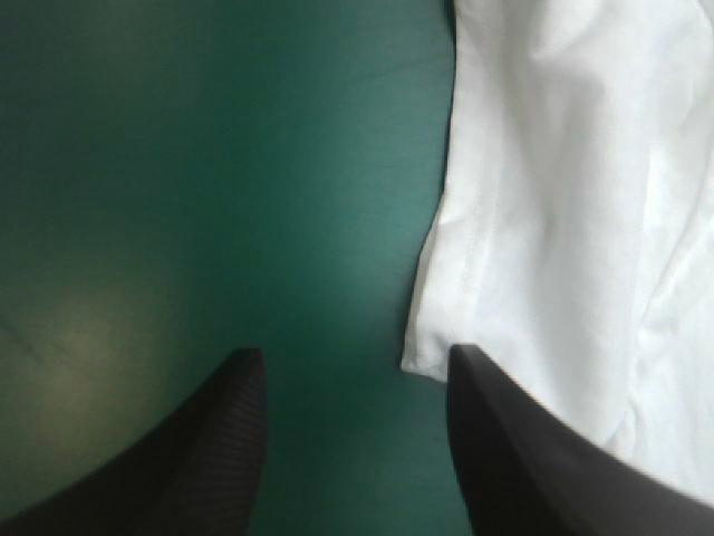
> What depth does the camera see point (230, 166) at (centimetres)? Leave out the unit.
20.7
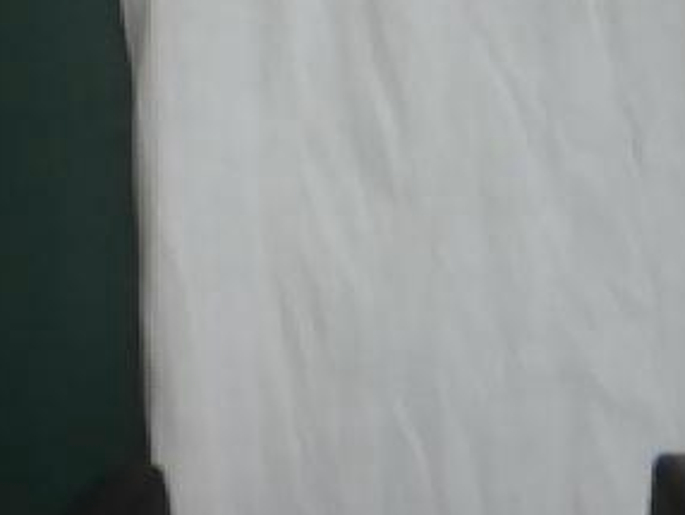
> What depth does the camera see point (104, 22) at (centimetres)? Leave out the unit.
21.7
